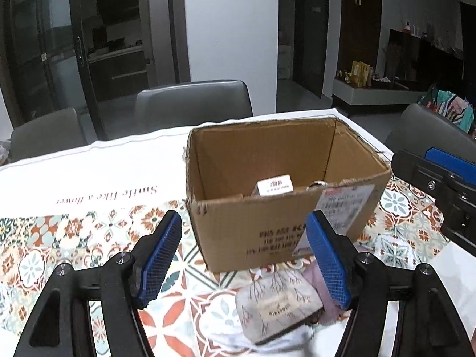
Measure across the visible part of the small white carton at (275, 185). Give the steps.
Physical size ≈ 5.7 cm
Edge pixels: (253, 191), (291, 182)
Size in pixels = sqrt((291 - 253)^2 + (191 - 182)^2) = 39 px
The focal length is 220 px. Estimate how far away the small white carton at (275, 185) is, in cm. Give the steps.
Distance from the camera = focal length * physical size / size in pixels = 220 * 5.7 / 39 = 32.2 cm
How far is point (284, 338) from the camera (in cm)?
18.1
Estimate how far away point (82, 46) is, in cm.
106.0
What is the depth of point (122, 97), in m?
2.906
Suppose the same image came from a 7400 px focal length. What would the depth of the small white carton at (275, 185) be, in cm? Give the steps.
Distance from the camera = focal length * physical size / size in pixels = 7400 * 5.7 / 39 = 1081.5 cm
